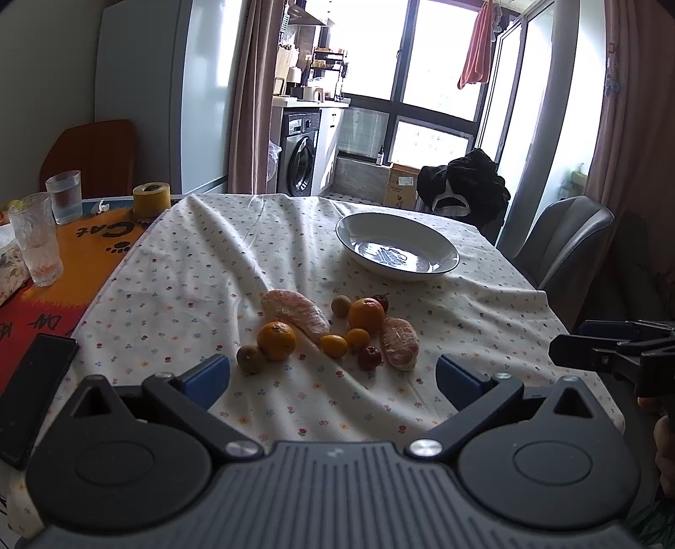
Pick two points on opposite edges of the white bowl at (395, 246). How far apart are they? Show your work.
True size ≈ 20.2 cm
Edge pixels: (336, 232), (458, 263)
Size in pixels = √((458 - 336)² + (263 - 232)²) = 126 px
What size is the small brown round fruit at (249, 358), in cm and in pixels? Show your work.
True size ≈ 2.9 cm
Edge pixels: (242, 346), (258, 372)
Size in pixels = √((258 - 242)² + (372 - 346)²) = 31 px
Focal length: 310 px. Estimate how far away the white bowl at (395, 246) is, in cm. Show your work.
Depth = focal length · true size / size in pixels = 310 · 20.2 / 126 = 49.7 cm
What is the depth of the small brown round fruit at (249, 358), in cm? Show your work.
Depth = focal length · true size / size in pixels = 310 · 2.9 / 31 = 29.0 cm
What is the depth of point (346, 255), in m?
0.501
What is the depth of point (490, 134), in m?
2.091
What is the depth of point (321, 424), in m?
0.253
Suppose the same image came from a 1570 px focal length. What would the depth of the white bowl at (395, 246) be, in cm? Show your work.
Depth = focal length · true size / size in pixels = 1570 · 20.2 / 126 = 251.7 cm
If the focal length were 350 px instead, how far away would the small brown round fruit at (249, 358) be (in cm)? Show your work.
Depth = focal length · true size / size in pixels = 350 · 2.9 / 31 = 32.7 cm
